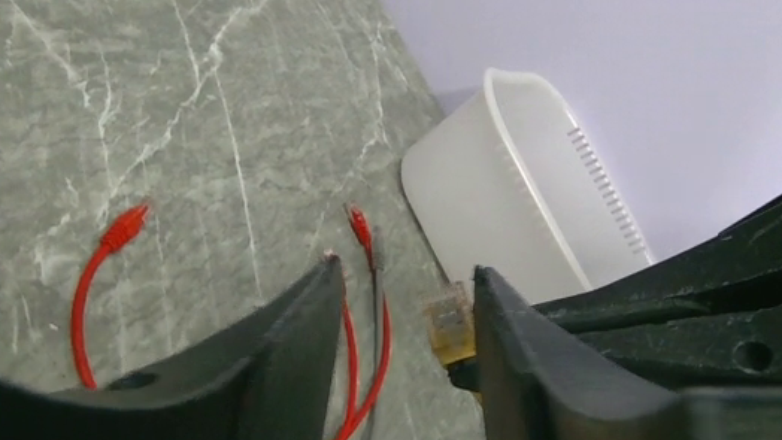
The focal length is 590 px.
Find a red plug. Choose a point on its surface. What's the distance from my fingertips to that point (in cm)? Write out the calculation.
Where the fingertips would meet: at (405, 276), depth ≈ 14.9 cm
Red plug: at (130, 221), depth ≈ 35.6 cm
Forward = object depth - fingertip depth = 35.6 - 14.9 = 20.7 cm
Right of the fingertips ≈ -17.7 cm
Down from the fingertips ≈ -0.9 cm
Distance = √(forward² + right² + down²) = √(20.7² + (-17.7)² + (-0.9)²) = 27.3 cm
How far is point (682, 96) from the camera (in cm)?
71.0
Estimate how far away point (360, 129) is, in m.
0.634
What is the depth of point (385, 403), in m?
0.473
